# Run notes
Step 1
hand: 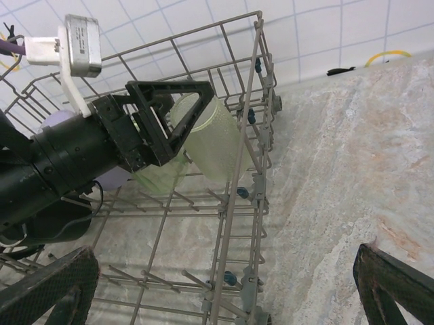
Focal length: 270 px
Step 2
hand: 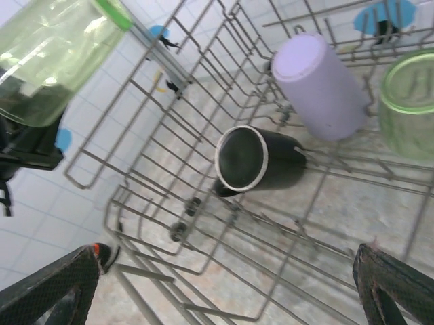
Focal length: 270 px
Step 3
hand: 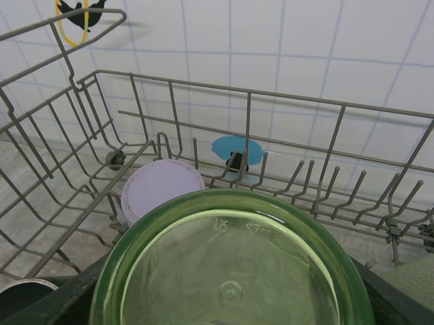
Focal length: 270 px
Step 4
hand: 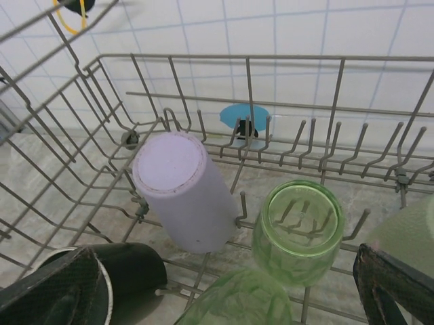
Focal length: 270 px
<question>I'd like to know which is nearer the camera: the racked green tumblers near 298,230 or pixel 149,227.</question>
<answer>racked green tumblers near 298,230</answer>
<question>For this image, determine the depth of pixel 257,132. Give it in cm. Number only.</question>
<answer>47.4</answer>
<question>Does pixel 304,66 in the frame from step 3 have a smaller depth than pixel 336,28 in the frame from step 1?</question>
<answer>yep</answer>
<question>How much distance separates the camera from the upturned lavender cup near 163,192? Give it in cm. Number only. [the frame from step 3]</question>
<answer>18.8</answer>
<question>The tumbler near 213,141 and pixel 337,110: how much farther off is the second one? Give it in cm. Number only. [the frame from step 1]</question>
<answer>13.2</answer>
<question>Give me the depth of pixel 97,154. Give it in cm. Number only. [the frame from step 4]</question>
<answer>50.3</answer>
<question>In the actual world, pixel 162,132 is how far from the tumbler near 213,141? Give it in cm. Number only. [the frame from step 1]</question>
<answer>9.8</answer>
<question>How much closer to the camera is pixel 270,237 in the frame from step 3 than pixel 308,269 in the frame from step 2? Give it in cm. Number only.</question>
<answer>25.5</answer>
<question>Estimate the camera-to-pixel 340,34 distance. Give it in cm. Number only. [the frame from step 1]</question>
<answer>45.5</answer>
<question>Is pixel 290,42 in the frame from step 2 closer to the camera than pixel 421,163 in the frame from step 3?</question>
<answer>yep</answer>
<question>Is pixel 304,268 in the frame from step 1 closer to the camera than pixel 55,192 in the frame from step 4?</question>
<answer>yep</answer>
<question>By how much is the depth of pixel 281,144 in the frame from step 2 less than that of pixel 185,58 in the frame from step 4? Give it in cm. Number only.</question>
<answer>8.6</answer>
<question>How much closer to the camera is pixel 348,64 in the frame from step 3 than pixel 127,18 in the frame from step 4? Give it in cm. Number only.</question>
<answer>5.8</answer>
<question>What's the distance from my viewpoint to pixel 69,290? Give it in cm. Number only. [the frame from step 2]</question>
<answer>7.9</answer>
